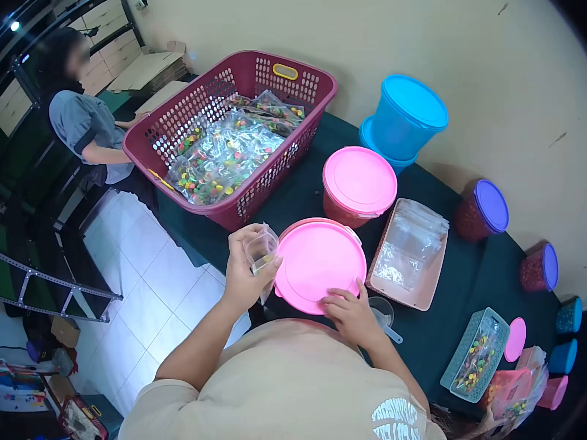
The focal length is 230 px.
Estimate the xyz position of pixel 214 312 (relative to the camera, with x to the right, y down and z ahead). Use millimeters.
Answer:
(-124, 148, 320)

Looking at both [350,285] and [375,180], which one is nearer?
[350,285]

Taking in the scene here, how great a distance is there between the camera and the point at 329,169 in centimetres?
59.2

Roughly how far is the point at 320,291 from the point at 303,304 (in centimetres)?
4.6

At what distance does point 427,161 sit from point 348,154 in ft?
1.708

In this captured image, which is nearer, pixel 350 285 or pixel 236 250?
pixel 236 250

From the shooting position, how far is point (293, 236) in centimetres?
50.3

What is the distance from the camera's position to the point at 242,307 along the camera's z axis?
1.065 feet

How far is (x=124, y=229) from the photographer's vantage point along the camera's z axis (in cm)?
158.3

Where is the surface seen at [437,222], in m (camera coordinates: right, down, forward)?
(0.490, 0.008, 0.651)

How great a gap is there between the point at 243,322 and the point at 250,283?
1.157m

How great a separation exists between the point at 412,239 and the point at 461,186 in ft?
1.475

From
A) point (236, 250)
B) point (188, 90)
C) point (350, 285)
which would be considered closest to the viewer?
point (236, 250)

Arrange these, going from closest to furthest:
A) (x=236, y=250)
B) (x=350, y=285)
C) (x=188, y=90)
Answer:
(x=236, y=250), (x=350, y=285), (x=188, y=90)

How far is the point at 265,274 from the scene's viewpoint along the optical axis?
316 mm

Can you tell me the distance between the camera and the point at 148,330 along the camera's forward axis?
1232 mm

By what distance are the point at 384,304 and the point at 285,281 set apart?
339mm

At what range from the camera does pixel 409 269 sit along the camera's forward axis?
26.11 inches

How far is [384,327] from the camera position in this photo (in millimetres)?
553

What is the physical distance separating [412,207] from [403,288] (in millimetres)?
265

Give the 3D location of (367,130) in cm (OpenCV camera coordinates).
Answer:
(24.0, -28.6, 65.4)

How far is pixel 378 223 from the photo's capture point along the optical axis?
0.771 meters
